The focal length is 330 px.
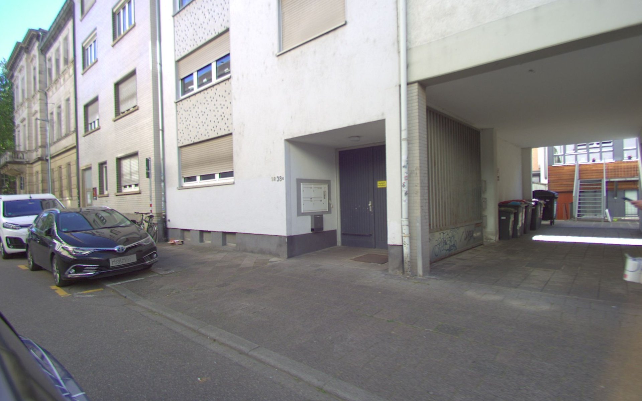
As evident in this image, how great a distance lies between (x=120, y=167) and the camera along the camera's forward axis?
14326 mm

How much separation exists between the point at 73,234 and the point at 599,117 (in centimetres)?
1242

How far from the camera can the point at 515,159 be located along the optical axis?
12.7 m

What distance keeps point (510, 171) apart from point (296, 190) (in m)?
8.65

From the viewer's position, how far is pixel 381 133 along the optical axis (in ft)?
24.0

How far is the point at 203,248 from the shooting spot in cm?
992

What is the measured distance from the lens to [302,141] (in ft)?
26.5

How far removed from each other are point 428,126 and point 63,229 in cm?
739

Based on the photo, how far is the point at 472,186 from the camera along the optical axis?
8.14 metres

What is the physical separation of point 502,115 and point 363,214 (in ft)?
13.2

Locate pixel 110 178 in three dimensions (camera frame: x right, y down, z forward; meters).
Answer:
(-9.04, -0.88, 14.65)

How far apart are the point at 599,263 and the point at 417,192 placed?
3.78m

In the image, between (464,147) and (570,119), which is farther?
(570,119)

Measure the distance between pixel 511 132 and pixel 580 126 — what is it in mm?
1743

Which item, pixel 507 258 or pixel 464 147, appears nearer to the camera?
pixel 507 258

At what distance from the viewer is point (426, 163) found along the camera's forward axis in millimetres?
5710

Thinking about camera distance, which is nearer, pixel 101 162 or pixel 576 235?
pixel 576 235

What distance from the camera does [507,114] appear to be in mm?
7916

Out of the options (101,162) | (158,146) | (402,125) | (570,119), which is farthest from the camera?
(101,162)

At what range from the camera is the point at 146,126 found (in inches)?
474

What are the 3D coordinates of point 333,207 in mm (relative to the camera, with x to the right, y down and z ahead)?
(470, 215, 9018)

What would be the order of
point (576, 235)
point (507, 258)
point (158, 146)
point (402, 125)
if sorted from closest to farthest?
1. point (402, 125)
2. point (507, 258)
3. point (576, 235)
4. point (158, 146)

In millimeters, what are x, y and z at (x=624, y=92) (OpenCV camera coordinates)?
(6038, -2028, 6521)
